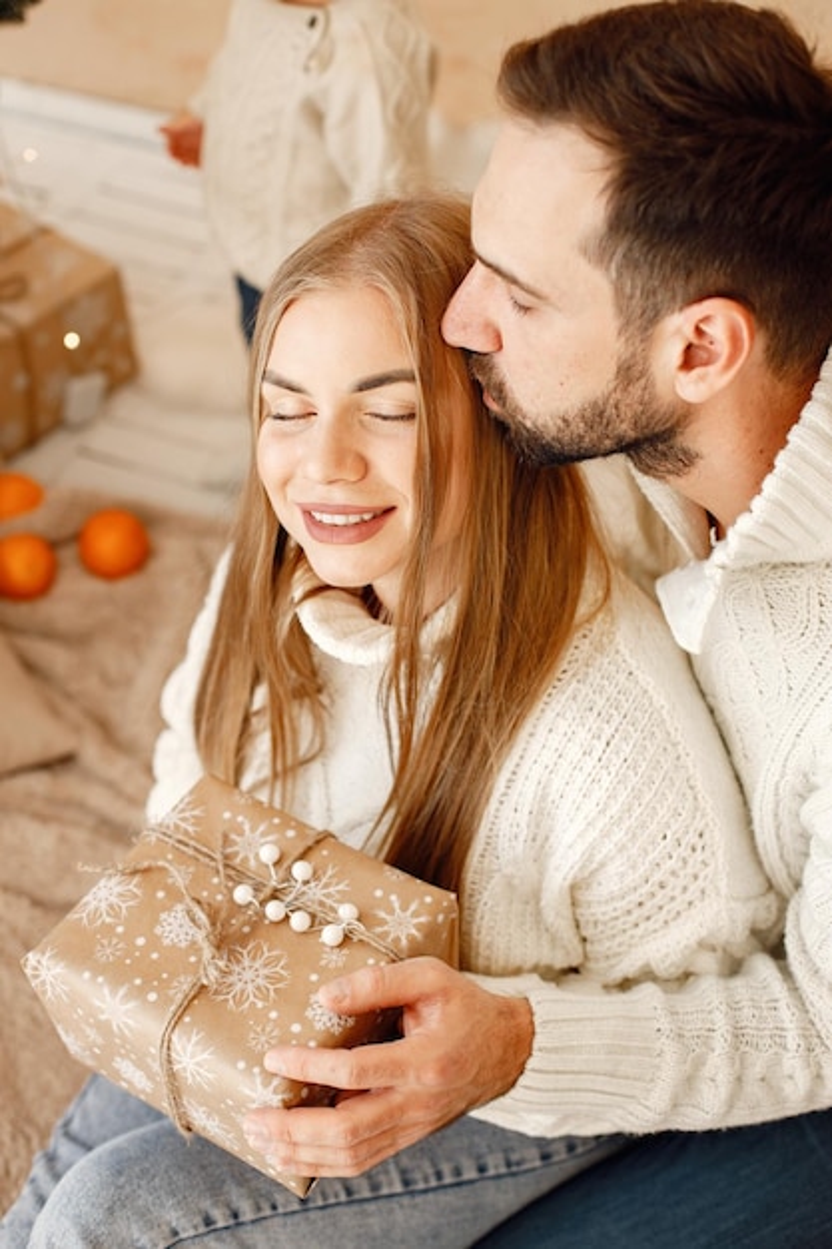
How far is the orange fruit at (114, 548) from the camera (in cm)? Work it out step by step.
Endpoints: (77, 543), (151, 543)
Physical size ≈ 10.7 cm
Size in the image = 151 − 77 = 74 px
Focal length ≈ 1460 px
Depth = focal length × physical size / size in the image = 1460 × 10.7 / 74 = 211.1 cm
